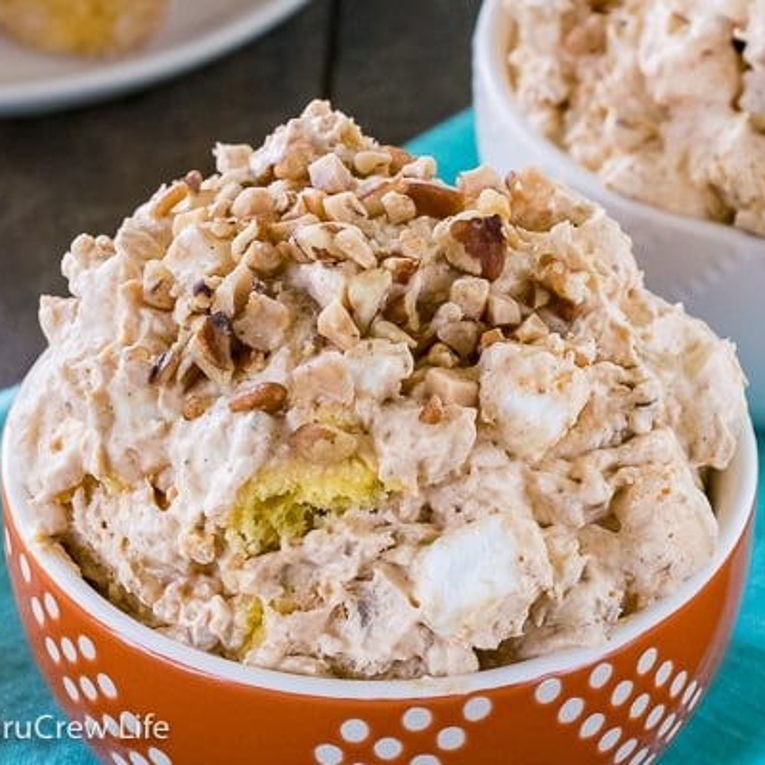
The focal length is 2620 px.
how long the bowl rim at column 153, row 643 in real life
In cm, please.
10.6 cm
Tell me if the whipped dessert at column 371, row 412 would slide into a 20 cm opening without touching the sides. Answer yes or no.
Yes
